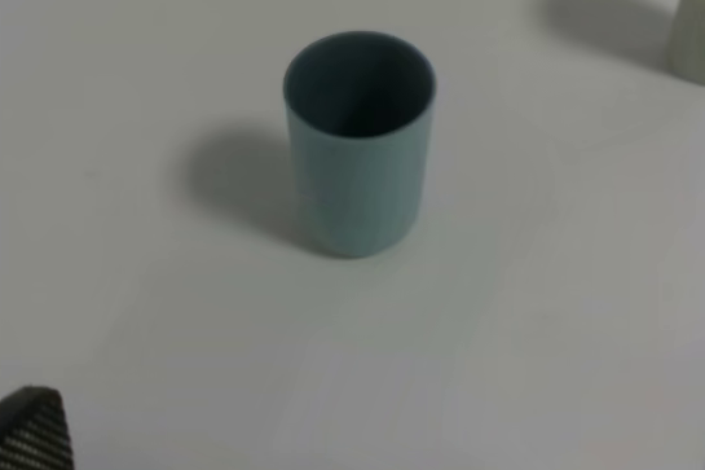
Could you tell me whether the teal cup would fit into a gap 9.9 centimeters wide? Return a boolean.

true

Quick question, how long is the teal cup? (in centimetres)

10.6 centimeters

